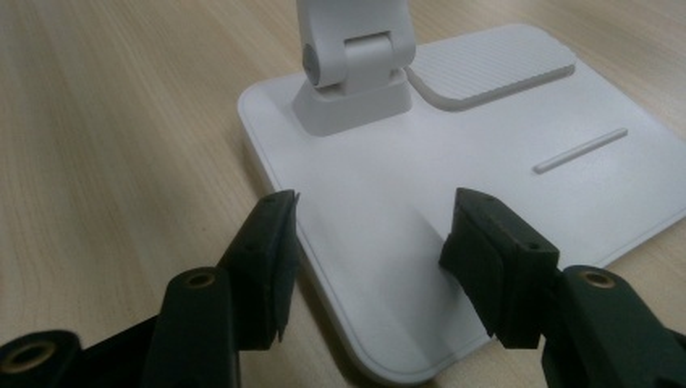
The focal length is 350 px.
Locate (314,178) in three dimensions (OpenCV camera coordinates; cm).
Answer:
(-1.0, -0.5, 12.2)

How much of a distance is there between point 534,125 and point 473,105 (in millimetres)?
26

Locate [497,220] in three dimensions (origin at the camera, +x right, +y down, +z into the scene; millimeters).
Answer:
(34, 6, 77)

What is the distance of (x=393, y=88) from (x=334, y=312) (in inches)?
3.32

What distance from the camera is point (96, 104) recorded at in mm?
155

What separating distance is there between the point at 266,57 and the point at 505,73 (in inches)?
4.64

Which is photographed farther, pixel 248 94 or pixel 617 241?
pixel 248 94

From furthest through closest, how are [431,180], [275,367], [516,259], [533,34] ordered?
1. [533,34]
2. [431,180]
3. [275,367]
4. [516,259]

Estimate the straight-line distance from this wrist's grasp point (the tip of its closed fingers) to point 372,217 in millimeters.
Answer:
3

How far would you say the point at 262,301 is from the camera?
6.5cm

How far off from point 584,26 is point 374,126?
20.6cm

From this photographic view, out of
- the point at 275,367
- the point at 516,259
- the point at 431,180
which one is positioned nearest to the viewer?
the point at 516,259

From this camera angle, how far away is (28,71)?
163 millimetres

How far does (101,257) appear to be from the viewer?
115 millimetres

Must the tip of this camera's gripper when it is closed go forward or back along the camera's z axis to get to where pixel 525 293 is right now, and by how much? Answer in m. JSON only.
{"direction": "back", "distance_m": 0.044}

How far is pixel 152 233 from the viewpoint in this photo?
121 millimetres

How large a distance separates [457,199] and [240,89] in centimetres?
12.2

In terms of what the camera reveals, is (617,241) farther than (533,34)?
No

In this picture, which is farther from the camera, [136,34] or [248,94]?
[136,34]

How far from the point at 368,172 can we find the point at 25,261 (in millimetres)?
116

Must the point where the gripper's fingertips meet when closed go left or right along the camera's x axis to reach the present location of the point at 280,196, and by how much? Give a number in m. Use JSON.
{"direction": "left", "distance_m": 0.025}

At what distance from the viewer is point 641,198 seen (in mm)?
128

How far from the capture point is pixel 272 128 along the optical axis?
5.20 inches

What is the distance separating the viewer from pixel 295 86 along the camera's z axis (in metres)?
0.145

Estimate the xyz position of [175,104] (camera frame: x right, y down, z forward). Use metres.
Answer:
(-0.076, -0.041, 0.159)

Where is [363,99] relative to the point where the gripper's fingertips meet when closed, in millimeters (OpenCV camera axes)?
(-1, -42, 18)

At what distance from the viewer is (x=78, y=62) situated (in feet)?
0.560
